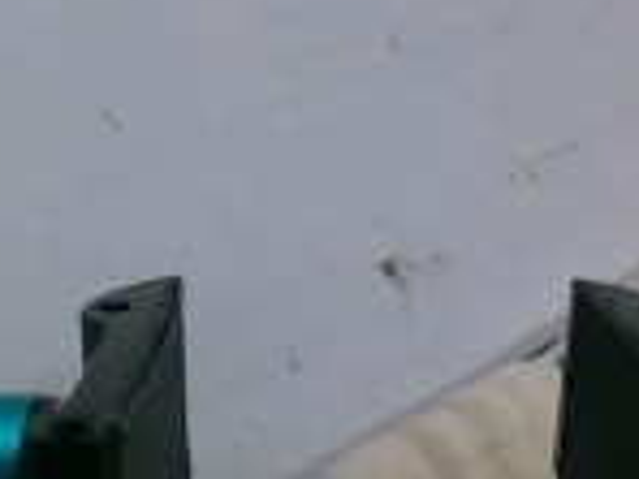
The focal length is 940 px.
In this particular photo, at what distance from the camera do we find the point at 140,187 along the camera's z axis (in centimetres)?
16.4

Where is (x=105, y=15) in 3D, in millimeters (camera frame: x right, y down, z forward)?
(-42, -44, 186)

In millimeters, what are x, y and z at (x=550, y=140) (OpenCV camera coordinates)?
(48, -20, 199)

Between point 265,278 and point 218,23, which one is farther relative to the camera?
point 218,23

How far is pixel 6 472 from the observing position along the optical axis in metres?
0.076

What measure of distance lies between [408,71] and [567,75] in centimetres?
3.8

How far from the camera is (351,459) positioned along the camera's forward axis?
0.453 ft

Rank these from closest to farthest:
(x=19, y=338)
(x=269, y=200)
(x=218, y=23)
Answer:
(x=19, y=338), (x=269, y=200), (x=218, y=23)

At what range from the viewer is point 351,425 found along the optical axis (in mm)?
148

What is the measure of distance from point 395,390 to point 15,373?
0.060m

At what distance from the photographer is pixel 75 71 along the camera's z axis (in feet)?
0.575

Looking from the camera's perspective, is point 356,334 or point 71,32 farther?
point 71,32

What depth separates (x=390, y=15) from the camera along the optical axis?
0.208m

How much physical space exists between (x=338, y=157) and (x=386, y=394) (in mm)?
50

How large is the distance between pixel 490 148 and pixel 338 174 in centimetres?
3.5

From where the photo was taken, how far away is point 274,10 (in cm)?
19.9

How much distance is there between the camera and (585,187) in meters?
0.193

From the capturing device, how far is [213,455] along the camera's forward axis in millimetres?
139

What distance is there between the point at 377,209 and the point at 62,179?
0.186 feet

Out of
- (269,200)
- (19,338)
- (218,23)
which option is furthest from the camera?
(218,23)

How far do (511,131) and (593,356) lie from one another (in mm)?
103

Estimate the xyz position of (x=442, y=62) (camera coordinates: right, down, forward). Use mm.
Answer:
(26, -37, 203)
